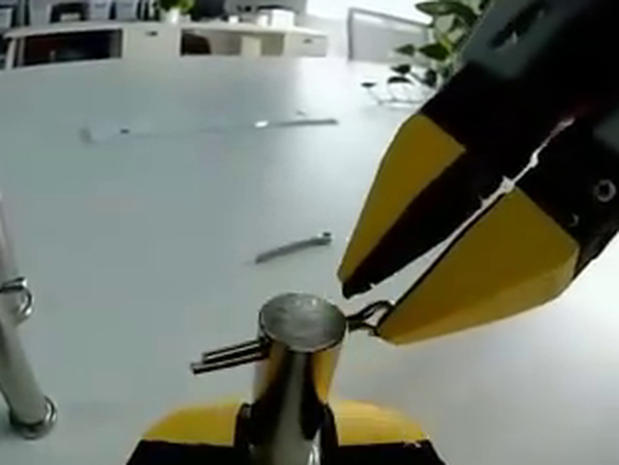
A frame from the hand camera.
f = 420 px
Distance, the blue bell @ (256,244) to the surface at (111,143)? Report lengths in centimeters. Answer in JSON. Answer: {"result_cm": null}
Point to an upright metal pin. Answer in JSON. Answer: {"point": [287, 388]}
